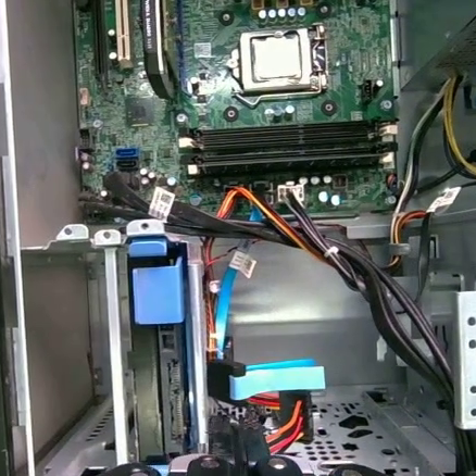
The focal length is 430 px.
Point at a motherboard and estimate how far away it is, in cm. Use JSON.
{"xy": [208, 97], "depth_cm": 33.1}
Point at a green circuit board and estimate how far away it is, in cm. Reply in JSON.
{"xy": [124, 114], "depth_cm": 33.5}
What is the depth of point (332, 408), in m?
0.33
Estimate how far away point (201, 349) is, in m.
0.21
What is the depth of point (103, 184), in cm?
30.5
